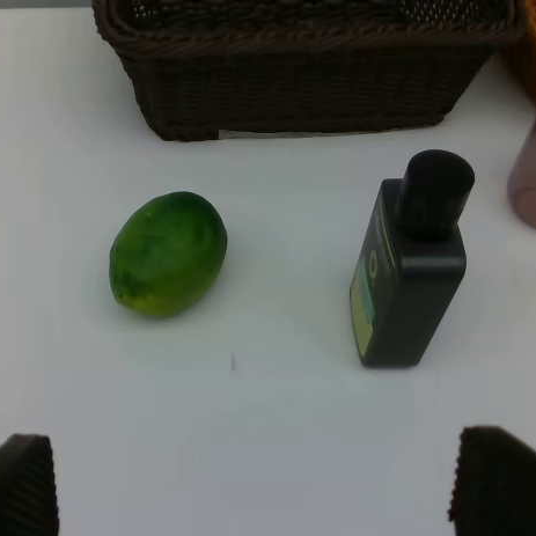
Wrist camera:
For a grab at the centre of this view, which way should the robot correct to get the green fruit near [169, 254], right or left?
a: right
b: left
b
If the goal is to get the green fruit near [169, 254] nearer the photo's vertical midline, should I tap its right or left side?
a: right
b: left
b
